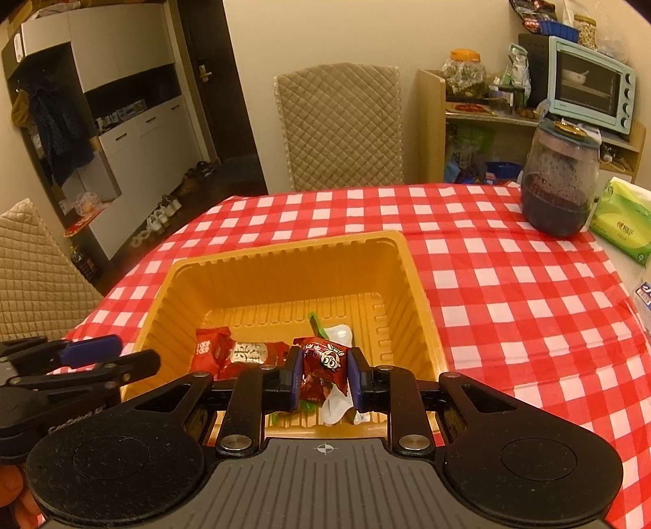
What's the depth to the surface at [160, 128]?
~2130 millimetres.
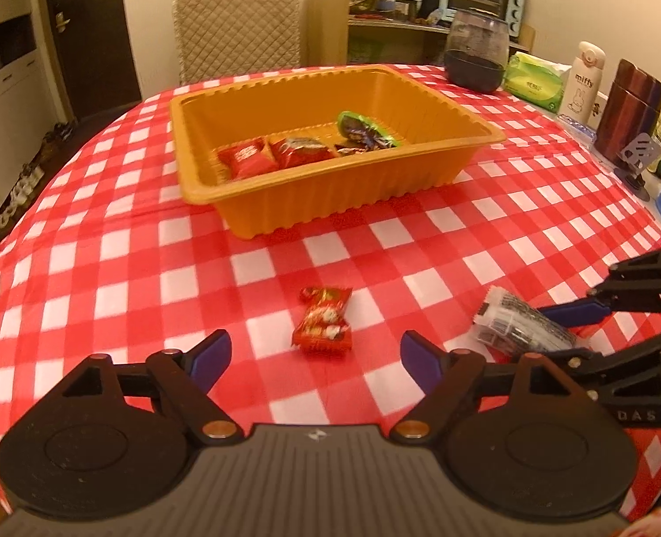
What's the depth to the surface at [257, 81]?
~317 millimetres.
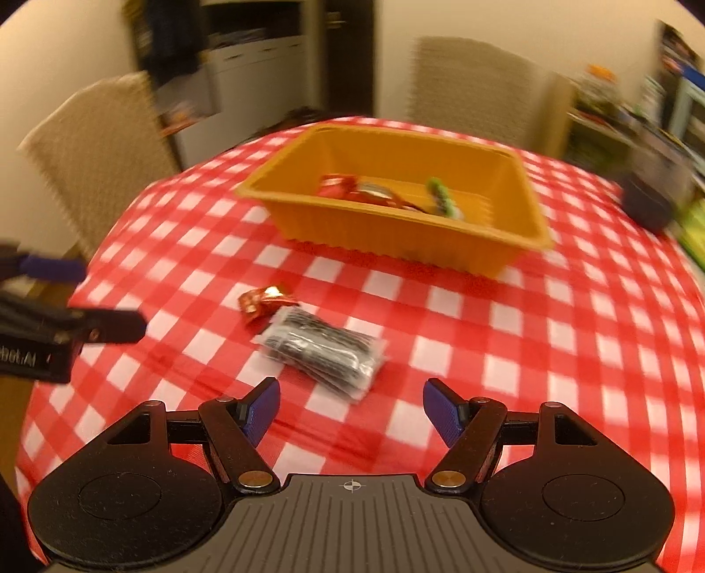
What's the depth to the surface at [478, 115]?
~965 millimetres.
